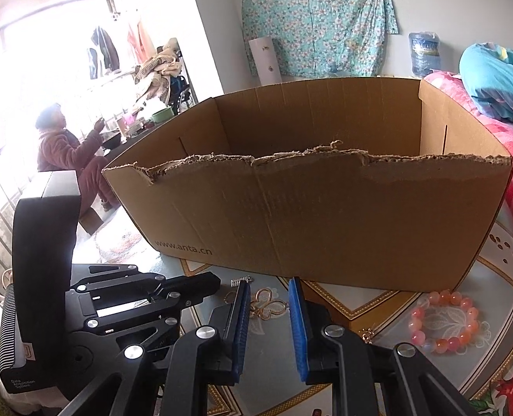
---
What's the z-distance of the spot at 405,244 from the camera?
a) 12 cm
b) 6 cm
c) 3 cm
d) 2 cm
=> a
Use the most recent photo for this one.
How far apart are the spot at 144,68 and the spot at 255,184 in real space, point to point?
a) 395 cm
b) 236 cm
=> b
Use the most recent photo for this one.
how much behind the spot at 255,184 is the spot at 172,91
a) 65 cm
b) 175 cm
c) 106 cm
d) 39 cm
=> b
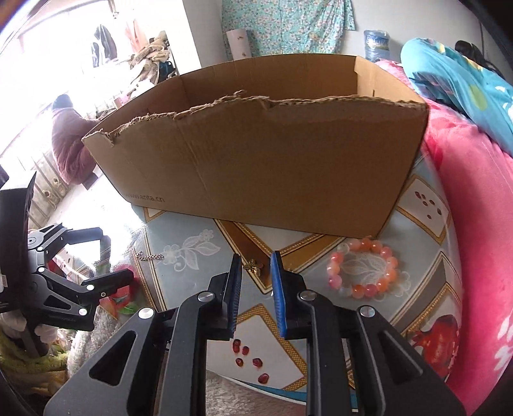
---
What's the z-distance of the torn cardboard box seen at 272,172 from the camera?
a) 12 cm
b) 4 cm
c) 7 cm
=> a
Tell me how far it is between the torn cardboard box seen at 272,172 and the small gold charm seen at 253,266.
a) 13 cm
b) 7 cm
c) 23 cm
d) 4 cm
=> b
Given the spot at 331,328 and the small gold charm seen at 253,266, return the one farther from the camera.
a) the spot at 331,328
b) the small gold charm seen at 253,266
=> b
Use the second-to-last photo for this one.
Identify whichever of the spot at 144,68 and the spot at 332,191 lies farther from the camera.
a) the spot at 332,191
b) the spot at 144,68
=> b
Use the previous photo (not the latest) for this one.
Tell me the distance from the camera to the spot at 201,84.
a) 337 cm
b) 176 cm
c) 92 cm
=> b
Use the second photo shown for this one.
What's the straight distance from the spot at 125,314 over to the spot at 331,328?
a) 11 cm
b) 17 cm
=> b
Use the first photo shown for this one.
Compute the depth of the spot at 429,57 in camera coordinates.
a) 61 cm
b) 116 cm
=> b
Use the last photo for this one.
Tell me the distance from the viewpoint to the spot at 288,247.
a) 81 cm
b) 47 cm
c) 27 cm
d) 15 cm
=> d
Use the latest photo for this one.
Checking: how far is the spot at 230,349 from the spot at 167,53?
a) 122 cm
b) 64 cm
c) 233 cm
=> c
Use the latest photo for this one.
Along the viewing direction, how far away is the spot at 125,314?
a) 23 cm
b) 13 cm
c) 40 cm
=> b
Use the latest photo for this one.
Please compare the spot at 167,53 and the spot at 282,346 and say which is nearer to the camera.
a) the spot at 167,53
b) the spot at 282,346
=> b
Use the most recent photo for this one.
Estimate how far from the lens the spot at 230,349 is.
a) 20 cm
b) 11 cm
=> b
